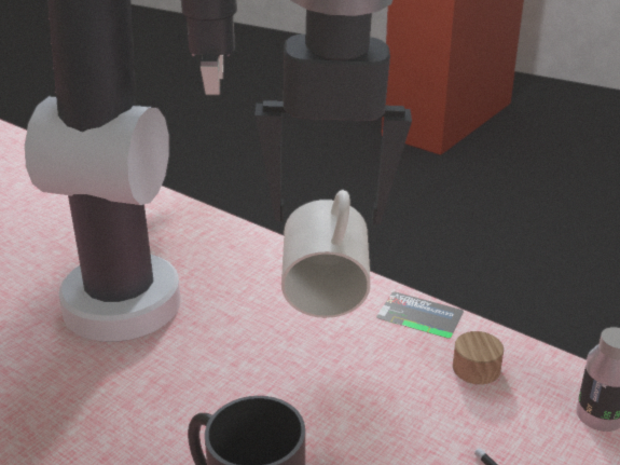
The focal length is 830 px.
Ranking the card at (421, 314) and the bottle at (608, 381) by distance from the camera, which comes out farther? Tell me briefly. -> That would be the card.
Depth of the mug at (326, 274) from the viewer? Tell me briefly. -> The depth is 828 mm.
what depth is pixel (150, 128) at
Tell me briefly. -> I'd say 817 mm.
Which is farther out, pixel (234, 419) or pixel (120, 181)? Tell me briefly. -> I think pixel (120, 181).
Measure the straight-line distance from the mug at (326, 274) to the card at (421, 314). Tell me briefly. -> 151 mm
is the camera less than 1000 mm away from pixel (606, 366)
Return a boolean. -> True
